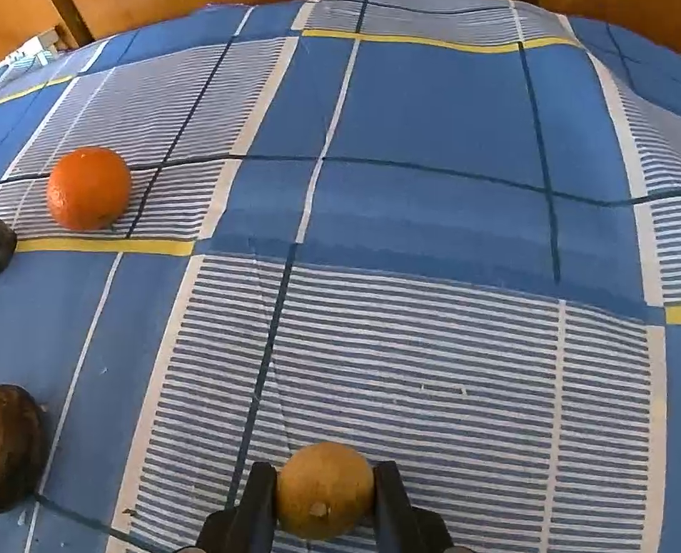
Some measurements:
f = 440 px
In terms of depth, which comes first from the camera: pixel [350, 347] or pixel [282, 195]?
Pixel [350, 347].
distance camera pixel [365, 359]
Use centimetres.
13.3cm.
Depth ordering question: pixel [7, 255] in front of pixel [97, 328] relative to the camera? True or false?
False.
In this photo, does pixel [245, 329] lie less than 6.6cm from the point the shot was taken from? True or false?
False.
what depth is pixel [253, 163] at
Use centimetres.
18.1cm.
how far away is pixel [253, 163] from pixel [245, 329]
Use centimetres.
7.7cm.
